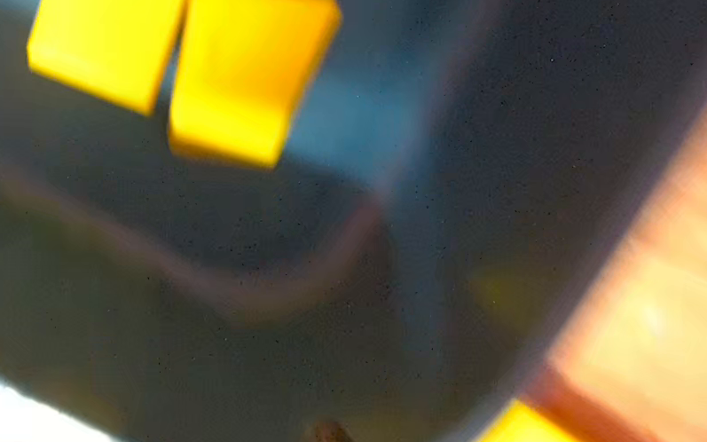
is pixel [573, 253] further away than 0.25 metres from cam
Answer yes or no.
no
